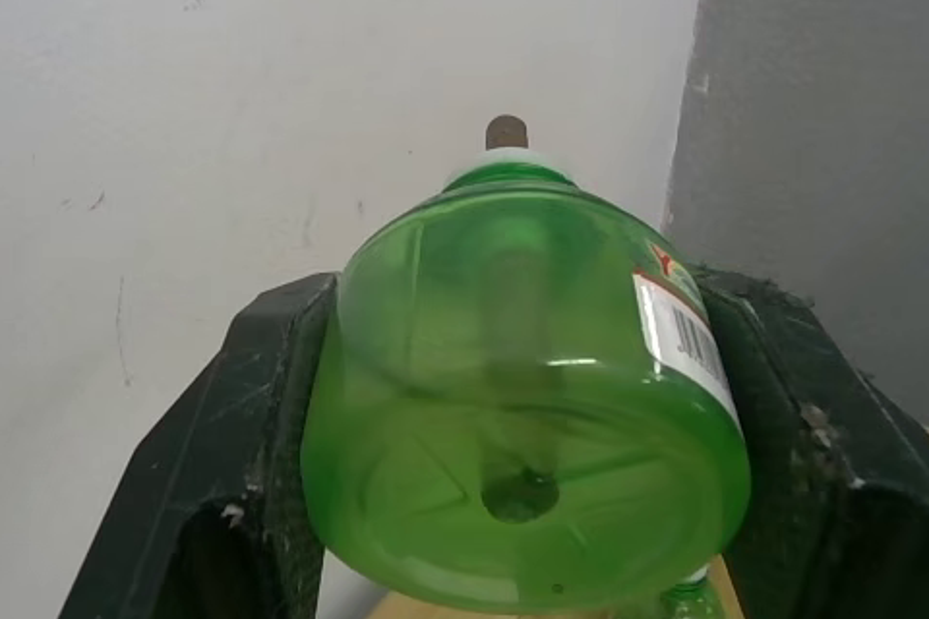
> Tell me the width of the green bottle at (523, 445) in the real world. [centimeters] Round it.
4 centimetres.
